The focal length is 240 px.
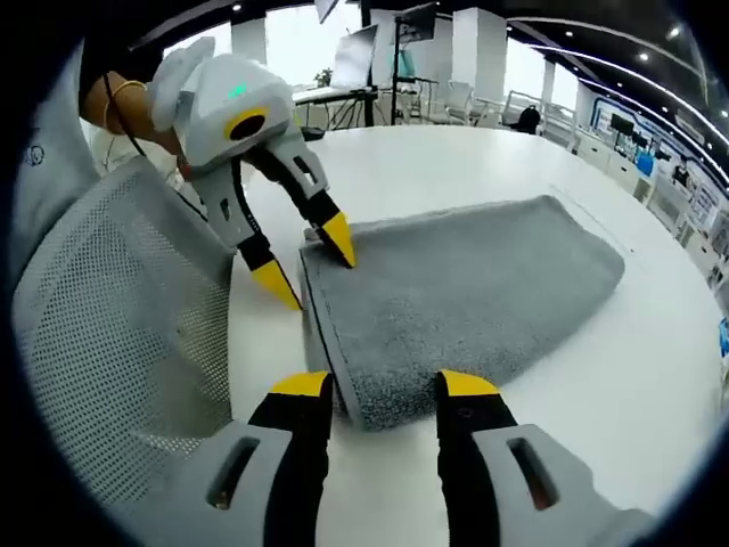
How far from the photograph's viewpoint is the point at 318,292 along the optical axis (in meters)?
0.186

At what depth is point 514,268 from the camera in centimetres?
20.2

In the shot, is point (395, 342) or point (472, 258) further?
point (472, 258)

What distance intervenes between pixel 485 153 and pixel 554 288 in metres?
0.439

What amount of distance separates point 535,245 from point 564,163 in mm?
631

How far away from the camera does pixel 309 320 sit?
0.182m

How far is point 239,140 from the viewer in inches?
4.25

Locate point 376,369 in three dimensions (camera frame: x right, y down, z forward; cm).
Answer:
(0.0, 6.3, 13.8)

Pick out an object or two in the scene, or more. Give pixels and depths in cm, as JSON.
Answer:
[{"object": "towel", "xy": [467, 285], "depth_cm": 18.8}]

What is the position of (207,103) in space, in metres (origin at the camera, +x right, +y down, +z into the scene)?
(-0.081, -0.079, 0.074)

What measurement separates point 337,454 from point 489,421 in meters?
0.101

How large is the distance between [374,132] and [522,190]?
1.381ft

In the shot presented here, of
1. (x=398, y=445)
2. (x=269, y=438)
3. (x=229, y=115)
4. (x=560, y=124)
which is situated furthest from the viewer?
(x=560, y=124)

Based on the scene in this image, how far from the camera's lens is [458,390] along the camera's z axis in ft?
0.282

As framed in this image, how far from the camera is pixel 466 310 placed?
170 mm

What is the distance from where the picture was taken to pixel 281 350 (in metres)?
0.163

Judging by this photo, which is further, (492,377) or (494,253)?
(494,253)

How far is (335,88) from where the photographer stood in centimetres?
72.5
